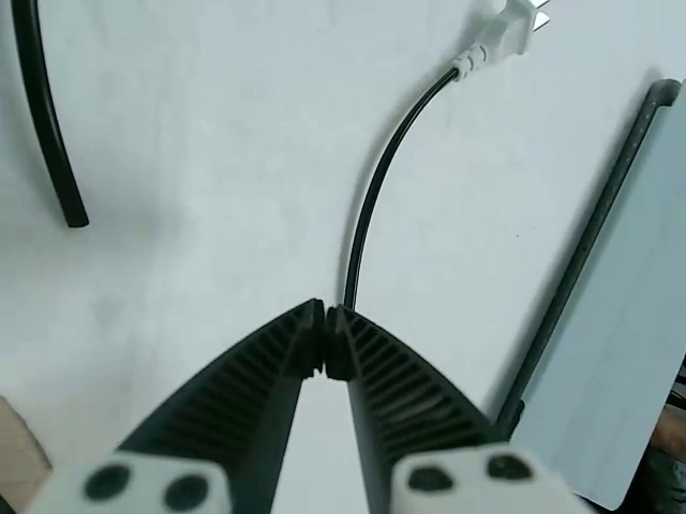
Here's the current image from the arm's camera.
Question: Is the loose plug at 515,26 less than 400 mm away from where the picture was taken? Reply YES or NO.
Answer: YES

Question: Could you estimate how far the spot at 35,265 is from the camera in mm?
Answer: 130 mm

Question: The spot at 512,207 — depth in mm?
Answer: 261 mm

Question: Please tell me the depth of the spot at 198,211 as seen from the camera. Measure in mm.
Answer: 157 mm

